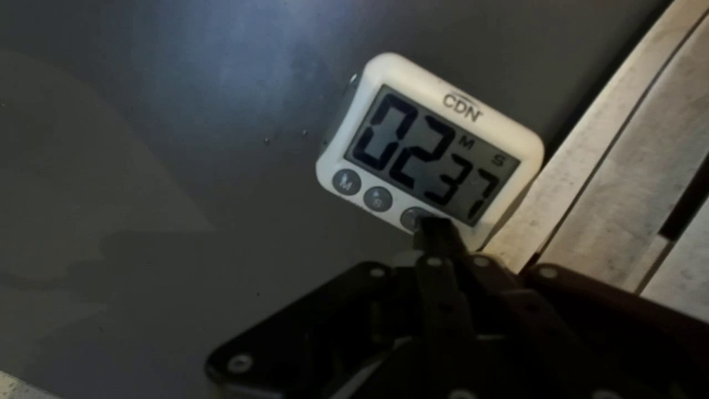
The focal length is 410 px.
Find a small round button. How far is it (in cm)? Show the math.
Position in the image: (378, 197)
Edge pixels: (368, 189), (387, 209)
Span in the image = √((387 − 368)² + (209 − 189)²) = 28 px
Physical span ≈ 1.2 cm
Distance from the camera = focal length × physical span ÷ span in the image = 410 × 1.2 ÷ 28 = 17.6 cm
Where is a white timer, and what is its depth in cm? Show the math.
Position in the image: (427, 154)
Edge pixels: (341, 110), (510, 206)
Span in the image = √((510 − 341)² + (206 − 110)²) = 194 px
Physical span ≈ 7.9 cm
Distance from the camera = focal length × physical span ÷ span in the image = 410 × 7.9 ÷ 194 = 16.7 cm
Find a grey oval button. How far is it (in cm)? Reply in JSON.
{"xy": [414, 212], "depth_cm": 17.0}
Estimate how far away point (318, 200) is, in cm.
20.2
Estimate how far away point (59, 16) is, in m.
0.185
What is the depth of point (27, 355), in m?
0.255
